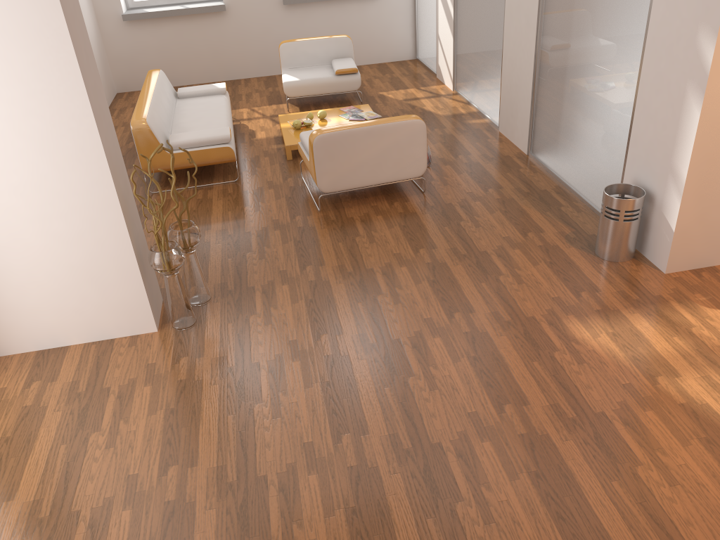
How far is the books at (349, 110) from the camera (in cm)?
675.3
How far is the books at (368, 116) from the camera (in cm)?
652.4
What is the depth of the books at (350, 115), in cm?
660.7
